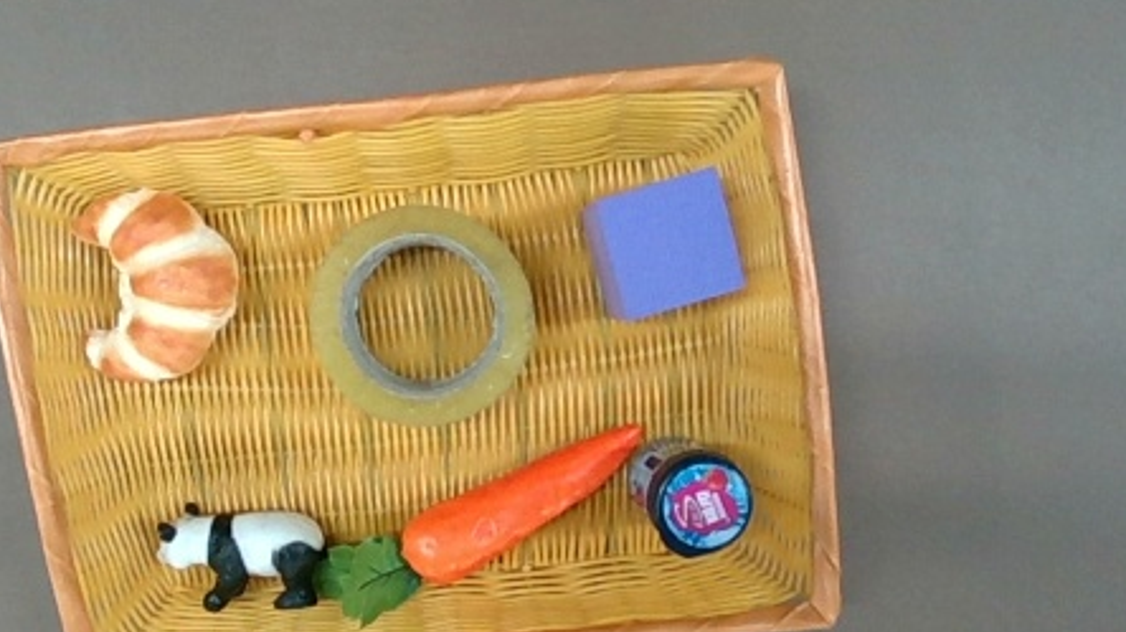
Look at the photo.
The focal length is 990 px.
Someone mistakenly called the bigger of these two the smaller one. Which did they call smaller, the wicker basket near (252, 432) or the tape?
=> The wicker basket.
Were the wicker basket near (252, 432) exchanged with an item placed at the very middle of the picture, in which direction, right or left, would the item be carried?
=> Left.
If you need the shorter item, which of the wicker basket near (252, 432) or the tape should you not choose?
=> The wicker basket.
